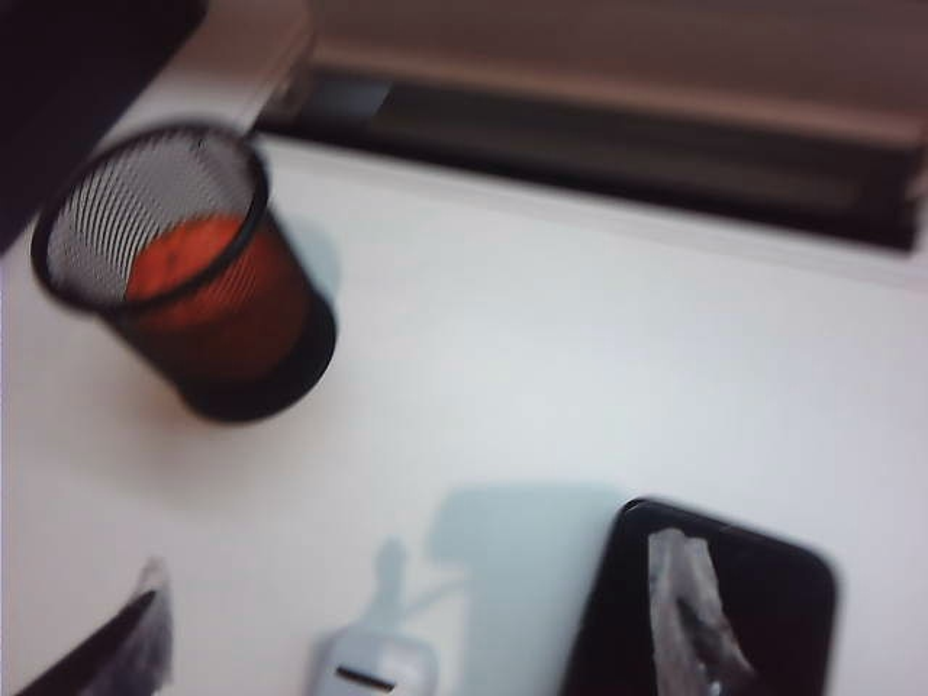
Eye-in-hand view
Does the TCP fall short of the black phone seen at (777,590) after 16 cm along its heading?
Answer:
No
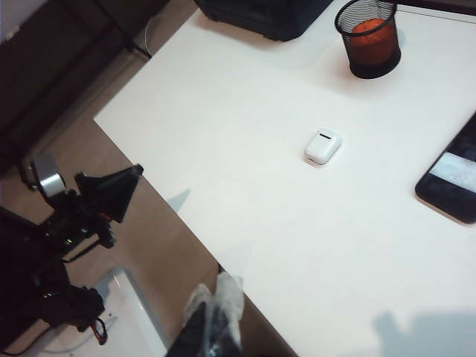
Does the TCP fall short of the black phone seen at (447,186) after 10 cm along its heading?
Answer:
Yes
